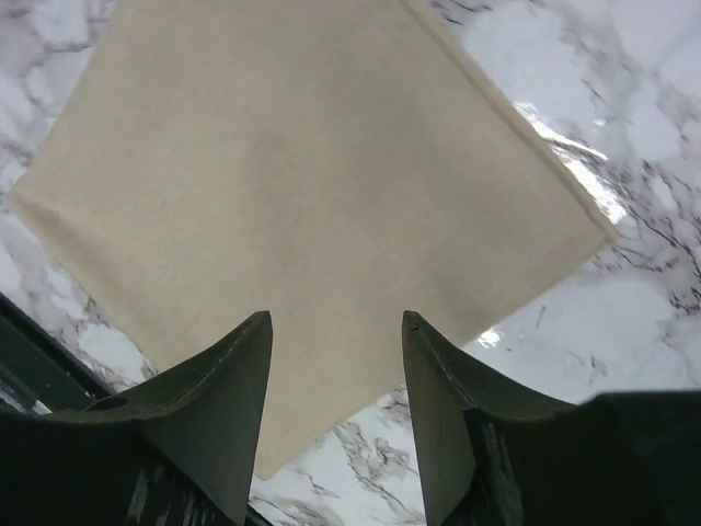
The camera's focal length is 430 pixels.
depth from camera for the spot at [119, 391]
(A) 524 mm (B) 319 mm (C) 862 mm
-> B
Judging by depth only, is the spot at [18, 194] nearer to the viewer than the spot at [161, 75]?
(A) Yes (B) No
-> B
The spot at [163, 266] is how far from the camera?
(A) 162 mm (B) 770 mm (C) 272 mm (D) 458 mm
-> C
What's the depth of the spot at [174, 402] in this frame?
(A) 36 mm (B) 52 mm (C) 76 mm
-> C
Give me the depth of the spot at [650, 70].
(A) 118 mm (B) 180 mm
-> B
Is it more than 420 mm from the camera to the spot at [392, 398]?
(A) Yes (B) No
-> B
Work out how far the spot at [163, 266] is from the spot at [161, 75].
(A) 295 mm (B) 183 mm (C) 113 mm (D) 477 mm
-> C
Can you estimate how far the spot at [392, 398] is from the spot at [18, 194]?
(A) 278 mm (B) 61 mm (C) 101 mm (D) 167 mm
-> A
